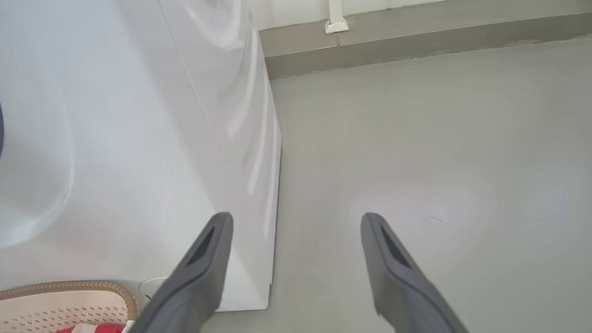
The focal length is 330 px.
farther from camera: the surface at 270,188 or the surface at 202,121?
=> The surface at 270,188
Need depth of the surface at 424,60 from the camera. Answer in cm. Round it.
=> Roughly 97 cm
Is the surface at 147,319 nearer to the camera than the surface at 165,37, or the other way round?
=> The surface at 147,319
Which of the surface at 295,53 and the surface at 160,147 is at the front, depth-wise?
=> The surface at 160,147
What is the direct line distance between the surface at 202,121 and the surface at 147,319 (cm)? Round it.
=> Roughly 24 cm
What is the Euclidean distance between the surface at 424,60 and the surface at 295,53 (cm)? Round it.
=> Roughly 37 cm
